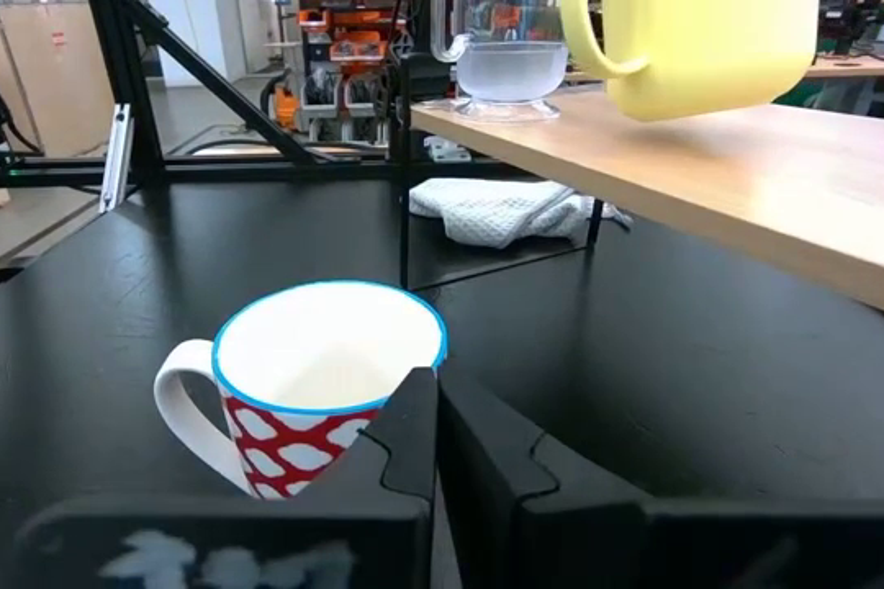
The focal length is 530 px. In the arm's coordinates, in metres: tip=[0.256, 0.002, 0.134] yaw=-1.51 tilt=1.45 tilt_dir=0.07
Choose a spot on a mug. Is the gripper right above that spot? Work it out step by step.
Mug: at (706, 59)
Spot straight below the gripper: below the picture
Gap right in the picture ≈ 0.129 m
Gap up in the picture ≈ 0.157 m
Picture right, in the arm's axes = (cos(yaw), sin(yaw)) = (cos(-1.51), sin(-1.51)) = (0.061, -0.998)
Picture up, in the arm's axes = (-sin(yaw), cos(yaw)) = (0.998, 0.061)
Move = gap right * picture right + gap up * picture up = 0.129 * (0.061, -0.998) + 0.157 * (0.998, 0.061) = (0.165, -0.119) m
New position = tip + move = (0.256, 0.002) + (0.165, -0.119) = (0.421, -0.117) m
Distance to move = sqrt(0.165^2 + (-0.119)^2) = 0.203 m
Lined up (within 0.02 m)? 0.203 >= 0.02, so no
